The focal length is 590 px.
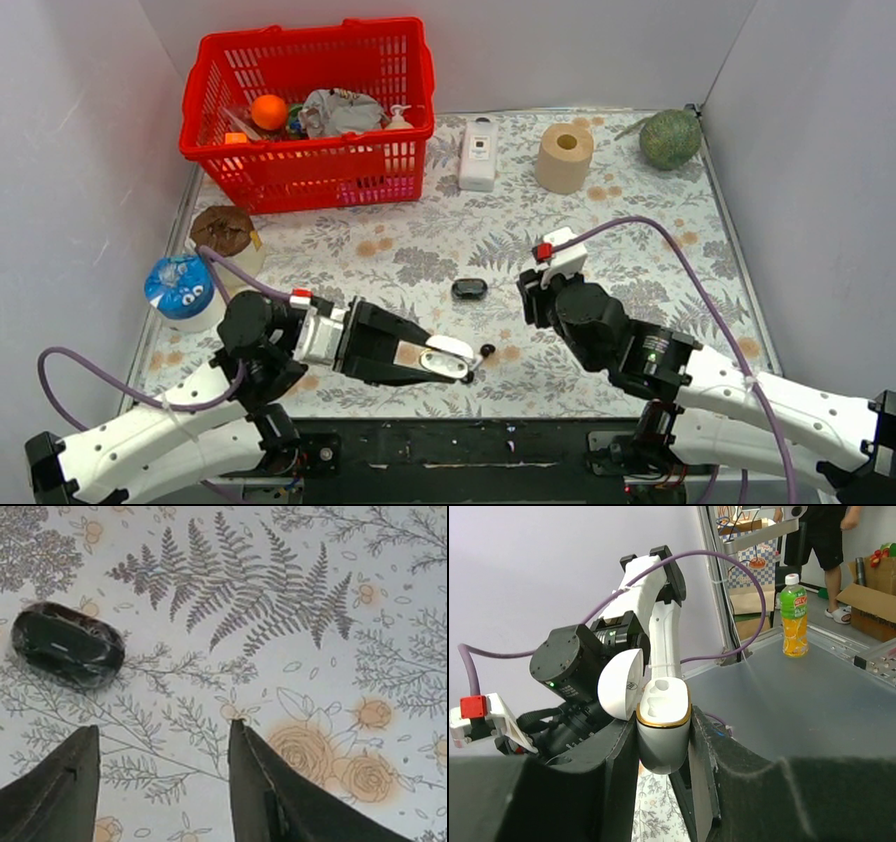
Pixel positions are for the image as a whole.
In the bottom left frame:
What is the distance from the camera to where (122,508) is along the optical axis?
15.38 inches

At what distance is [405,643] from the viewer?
38.3 cm

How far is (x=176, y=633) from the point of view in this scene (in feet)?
1.191

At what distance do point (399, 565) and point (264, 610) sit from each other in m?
0.101

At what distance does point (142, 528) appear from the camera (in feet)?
1.271

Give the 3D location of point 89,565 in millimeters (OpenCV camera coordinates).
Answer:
(-86, -69, 372)

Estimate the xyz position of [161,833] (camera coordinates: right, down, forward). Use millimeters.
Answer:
(-34, 86, 320)

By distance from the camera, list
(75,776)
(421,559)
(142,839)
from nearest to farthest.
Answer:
(75,776) → (142,839) → (421,559)

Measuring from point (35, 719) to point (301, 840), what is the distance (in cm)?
27.7

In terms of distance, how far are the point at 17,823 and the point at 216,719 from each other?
0.867 ft

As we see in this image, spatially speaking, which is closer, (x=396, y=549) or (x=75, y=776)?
(x=75, y=776)

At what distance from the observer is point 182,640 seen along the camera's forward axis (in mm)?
362

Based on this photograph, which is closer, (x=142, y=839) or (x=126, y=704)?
(x=142, y=839)

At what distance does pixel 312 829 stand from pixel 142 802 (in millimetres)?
250

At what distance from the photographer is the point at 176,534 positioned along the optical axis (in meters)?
0.389

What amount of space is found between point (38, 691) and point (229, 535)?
0.532 ft

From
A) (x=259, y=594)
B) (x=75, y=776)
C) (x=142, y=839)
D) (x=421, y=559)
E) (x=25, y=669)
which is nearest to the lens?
(x=75, y=776)

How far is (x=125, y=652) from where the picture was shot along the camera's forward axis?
1.161 feet

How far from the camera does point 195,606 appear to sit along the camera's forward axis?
1.220 ft

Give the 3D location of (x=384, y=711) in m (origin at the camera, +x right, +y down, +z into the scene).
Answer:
(0.095, 0.022, 0.364)

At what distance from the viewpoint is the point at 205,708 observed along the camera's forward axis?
0.348m

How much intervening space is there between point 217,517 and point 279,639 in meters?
0.096

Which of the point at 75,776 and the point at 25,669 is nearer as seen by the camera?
the point at 75,776
